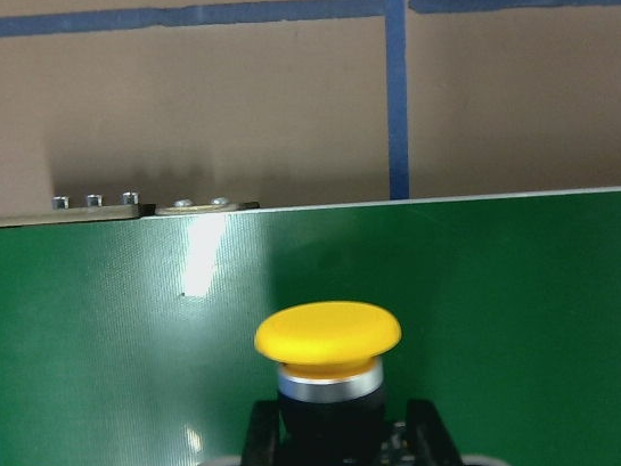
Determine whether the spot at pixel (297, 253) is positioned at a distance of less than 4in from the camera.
No
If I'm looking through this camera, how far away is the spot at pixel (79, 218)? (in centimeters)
20.8cm.
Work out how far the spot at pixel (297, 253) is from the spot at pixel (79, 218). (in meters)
Just about 0.087m.
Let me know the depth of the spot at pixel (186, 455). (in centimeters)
21.8cm.
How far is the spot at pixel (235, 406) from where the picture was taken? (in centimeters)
21.6cm from the camera.
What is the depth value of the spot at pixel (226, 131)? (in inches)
Looks like 10.8in.
